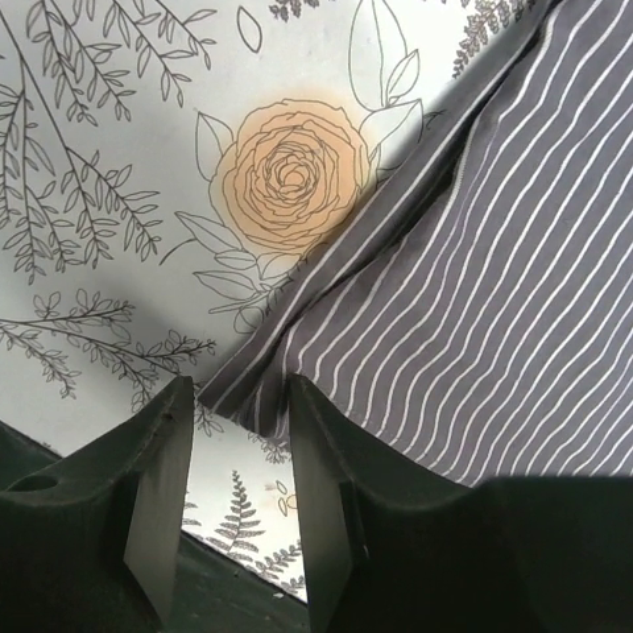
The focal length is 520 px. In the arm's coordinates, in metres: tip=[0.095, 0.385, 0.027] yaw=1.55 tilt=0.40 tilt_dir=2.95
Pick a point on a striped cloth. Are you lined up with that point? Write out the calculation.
Striped cloth: pixel (492, 339)
Spot straight below the gripper: (239, 374)
Error right in the picture ~ 0.079 m
Error up in the picture ~ 0.008 m
Picture right, in the arm's axes = (cos(yaw), sin(yaw)) = (cos(1.55), sin(1.55)) = (0.021, 1.000)
Picture up, in the arm's axes = (-sin(yaw), cos(yaw)) = (-1.000, 0.021)
Move = error right * picture right + error up * picture up = 0.079 * (0.021, 1.000) + 0.008 * (-1.000, 0.021) = (-0.006, 0.079) m
Target = tip + move = (0.095, 0.385) + (-0.006, 0.079) = (0.089, 0.464) m
Length of the move = sqrt((-0.006)**2 + 0.079**2) = 0.079 m
Lined up (within 0.02 m)? 0.079 >= 0.02, so no
